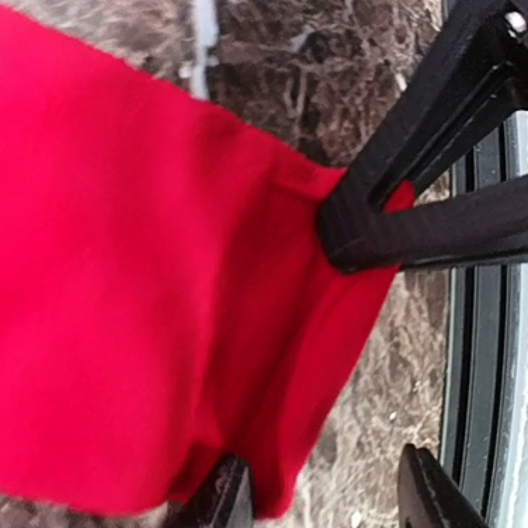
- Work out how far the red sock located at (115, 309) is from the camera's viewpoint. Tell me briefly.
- It's about 0.079 meters away.
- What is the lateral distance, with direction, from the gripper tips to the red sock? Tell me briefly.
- From here, 0.037 meters to the left.
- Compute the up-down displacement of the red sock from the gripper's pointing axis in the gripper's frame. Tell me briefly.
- 0.037 meters up relative to the gripper axis.
